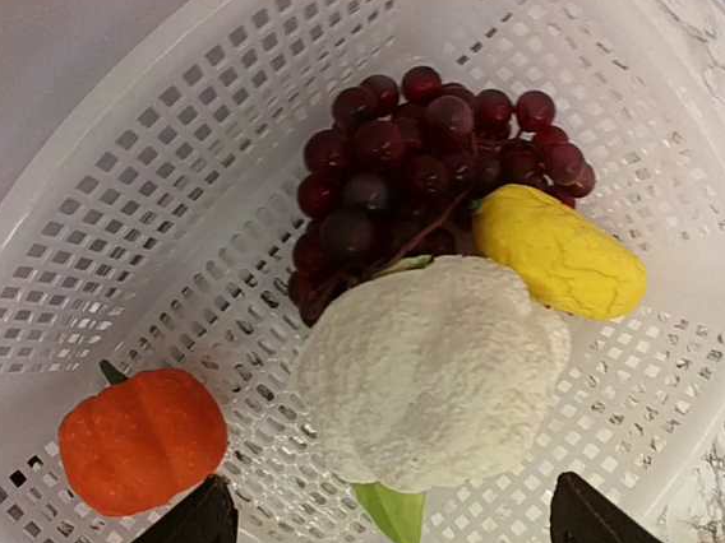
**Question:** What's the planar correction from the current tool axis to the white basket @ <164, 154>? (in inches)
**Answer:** 3.4 left; 2.8 up

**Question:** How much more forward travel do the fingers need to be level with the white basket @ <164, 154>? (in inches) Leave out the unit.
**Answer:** 3.4

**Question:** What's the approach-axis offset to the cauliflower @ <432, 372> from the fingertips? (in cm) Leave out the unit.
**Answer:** 4.8

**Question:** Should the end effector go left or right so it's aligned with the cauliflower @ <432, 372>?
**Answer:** right

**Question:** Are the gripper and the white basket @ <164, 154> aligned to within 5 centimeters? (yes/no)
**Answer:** no

